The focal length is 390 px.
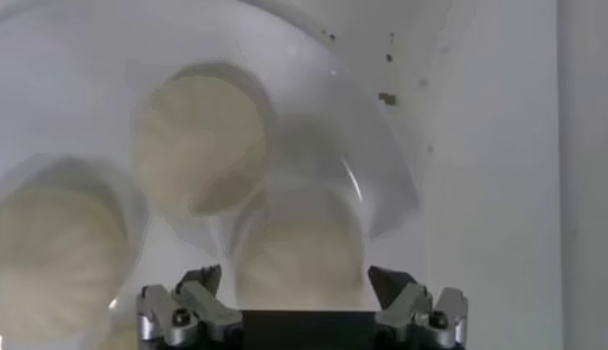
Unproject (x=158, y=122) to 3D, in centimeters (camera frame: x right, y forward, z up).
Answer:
(-8.9, 23.1, 3.2)

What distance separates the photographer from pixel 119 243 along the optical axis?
0.220 metres

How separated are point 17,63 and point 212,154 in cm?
11.8

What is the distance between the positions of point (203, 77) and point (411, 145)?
0.152 metres

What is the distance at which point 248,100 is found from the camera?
0.247m

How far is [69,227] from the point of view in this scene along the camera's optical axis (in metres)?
0.211

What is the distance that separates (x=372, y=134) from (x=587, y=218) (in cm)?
19.9

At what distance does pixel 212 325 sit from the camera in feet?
0.465

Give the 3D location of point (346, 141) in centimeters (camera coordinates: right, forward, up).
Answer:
(2.8, 26.4, 2.2)

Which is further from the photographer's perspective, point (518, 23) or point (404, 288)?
point (518, 23)

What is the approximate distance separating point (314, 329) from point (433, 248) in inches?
6.18

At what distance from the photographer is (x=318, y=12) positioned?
27.0cm

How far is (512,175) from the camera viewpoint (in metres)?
0.307

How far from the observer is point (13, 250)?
0.655 ft

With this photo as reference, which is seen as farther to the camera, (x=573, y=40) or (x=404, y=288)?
(x=573, y=40)

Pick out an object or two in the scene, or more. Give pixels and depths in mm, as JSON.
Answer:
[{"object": "plate", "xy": [13, 82], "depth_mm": 203}]

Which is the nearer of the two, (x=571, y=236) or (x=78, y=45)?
(x=78, y=45)

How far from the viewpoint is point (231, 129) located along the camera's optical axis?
0.244 meters
